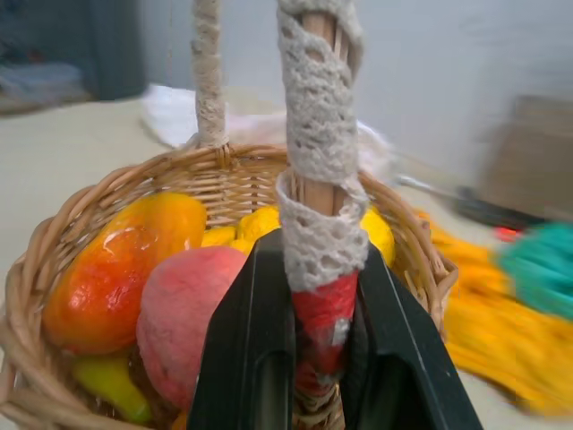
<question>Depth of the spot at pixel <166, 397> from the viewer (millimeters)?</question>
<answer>Around 133 millimeters</answer>
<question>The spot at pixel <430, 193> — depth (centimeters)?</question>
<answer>Around 54.2 centimeters</answer>
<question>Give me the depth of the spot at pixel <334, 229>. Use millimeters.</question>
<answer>Around 59 millimeters</answer>
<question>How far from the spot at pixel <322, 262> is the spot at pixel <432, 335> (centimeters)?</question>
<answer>Around 2.3 centimeters</answer>
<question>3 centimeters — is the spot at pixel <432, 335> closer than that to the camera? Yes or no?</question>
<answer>No</answer>
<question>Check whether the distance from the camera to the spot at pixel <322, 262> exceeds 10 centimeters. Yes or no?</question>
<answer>No</answer>
